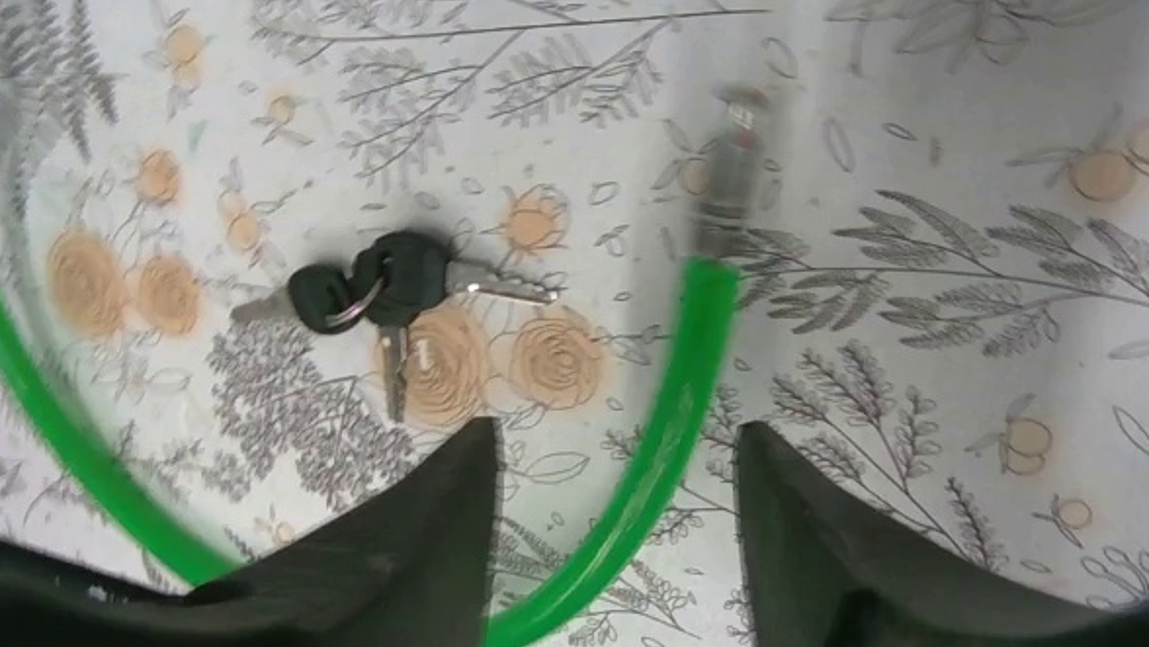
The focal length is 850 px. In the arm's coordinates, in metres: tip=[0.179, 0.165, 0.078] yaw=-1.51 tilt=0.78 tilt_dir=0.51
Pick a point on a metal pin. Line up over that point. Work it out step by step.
Metal pin: at (733, 155)
Going straight down, the gripper lands at: (732, 361)
Gap right in the image ~ -0.001 m
Gap up in the image ~ 0.051 m
Image right, in the arm's axes = (cos(yaw), sin(yaw)) = (cos(-1.51), sin(-1.51)) = (0.061, -0.998)
Image up, in the arm's axes = (-sin(yaw), cos(yaw)) = (0.998, 0.061)
Move = gap right * image right + gap up * image up = -0.001 * (0.061, -0.998) + 0.051 * (0.998, 0.061) = (0.051, 0.004) m
New position = tip + move = (0.179, 0.165) + (0.051, 0.004) = (0.230, 0.169) m
Distance to move = sqrt(0.051**2 + 0.004**2) = 0.051 m
Lined up before moving (within 0.02 m)? 0.051 >= 0.02, so no
